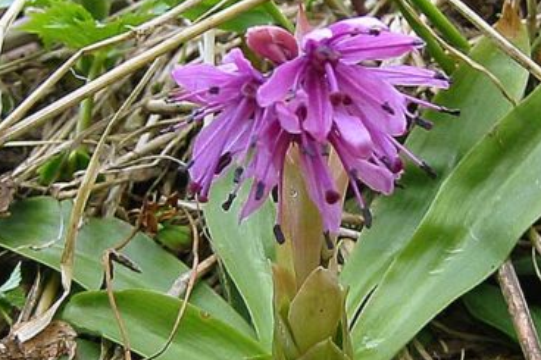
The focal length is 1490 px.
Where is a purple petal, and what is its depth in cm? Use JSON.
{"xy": [321, 185], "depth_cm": 34.3}
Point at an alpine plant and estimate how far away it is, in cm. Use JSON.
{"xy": [309, 187], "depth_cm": 34.4}
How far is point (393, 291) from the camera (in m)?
0.40
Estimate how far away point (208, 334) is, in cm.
38.9
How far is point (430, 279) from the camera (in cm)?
39.5
